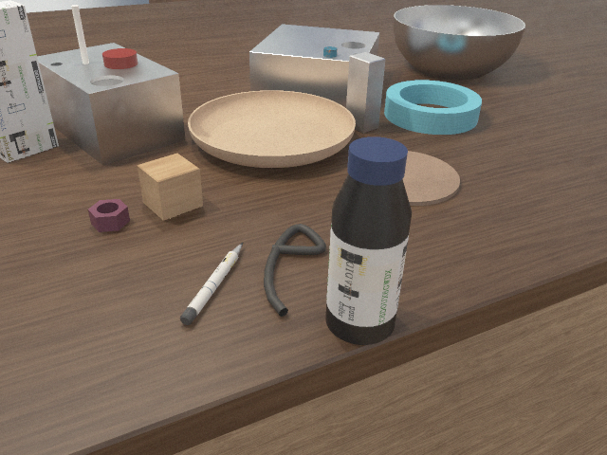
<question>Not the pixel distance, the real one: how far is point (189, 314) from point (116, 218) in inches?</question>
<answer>5</answer>
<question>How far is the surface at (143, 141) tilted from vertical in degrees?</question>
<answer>0</answer>
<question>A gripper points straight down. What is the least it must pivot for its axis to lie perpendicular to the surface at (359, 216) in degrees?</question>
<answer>70</answer>
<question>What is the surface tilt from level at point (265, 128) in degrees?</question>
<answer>0</answer>
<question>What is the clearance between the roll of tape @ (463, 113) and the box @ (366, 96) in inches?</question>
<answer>1</answer>
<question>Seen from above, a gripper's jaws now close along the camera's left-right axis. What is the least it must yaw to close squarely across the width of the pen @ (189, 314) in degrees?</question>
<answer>17</answer>
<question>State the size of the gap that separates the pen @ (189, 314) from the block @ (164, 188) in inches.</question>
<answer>3</answer>
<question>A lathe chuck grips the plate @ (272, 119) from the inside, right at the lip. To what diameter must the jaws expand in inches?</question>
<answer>6</answer>
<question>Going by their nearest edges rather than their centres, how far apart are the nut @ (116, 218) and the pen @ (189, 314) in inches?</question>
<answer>4</answer>
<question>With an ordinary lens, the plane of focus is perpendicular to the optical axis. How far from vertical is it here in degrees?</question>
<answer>34</answer>
